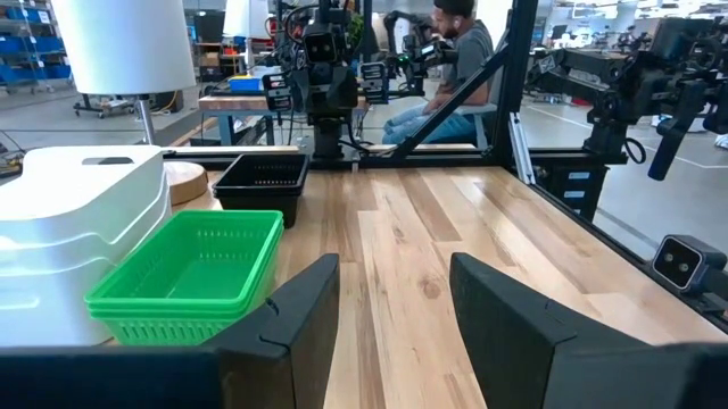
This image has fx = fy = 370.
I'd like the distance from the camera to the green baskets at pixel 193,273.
39.9 cm
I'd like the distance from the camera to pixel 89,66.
51.3 cm
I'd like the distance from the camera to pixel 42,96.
510.0 cm
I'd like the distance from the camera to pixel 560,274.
42.6 cm
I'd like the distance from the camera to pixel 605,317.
35.9 cm
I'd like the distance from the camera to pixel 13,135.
363.2 cm
